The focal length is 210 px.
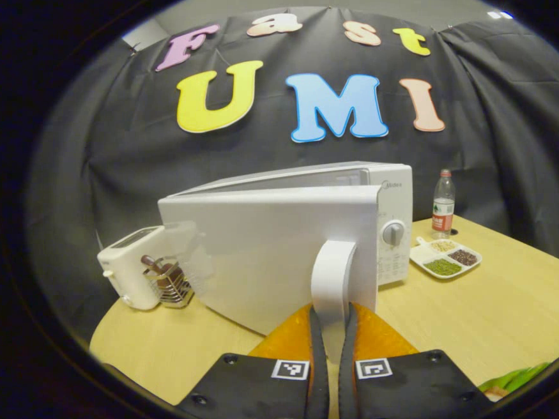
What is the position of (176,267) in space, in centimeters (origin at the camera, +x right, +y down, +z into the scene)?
(-26.0, 15.3, 44.0)

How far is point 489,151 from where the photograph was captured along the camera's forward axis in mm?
567

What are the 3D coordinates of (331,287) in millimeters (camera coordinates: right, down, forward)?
(29, 53, 110)

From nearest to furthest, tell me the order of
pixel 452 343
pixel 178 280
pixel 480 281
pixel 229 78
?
pixel 452 343 → pixel 480 281 → pixel 178 280 → pixel 229 78

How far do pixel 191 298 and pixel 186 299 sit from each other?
0.066ft

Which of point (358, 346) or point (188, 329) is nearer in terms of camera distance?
point (358, 346)

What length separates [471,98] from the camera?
21.59 inches

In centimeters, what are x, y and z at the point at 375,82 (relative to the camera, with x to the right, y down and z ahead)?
(34.7, -59.8, 61.5)

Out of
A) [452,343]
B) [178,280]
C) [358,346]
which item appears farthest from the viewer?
[178,280]

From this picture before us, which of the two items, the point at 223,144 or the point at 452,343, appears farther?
the point at 223,144

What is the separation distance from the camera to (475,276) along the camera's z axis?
267 millimetres

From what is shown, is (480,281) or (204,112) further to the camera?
(204,112)

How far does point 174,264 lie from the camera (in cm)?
43.7

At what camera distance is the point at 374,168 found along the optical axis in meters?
0.28

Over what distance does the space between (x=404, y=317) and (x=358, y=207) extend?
0.986 ft

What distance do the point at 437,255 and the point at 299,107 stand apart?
0.69 m

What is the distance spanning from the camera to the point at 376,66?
1.977ft

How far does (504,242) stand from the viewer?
0.32 metres

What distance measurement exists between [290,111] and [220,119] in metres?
0.25

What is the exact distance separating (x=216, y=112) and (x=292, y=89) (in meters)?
0.29

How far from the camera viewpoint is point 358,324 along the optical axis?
0.10 meters

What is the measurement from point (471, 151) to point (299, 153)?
0.81m

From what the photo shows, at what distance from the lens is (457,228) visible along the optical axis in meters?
0.50
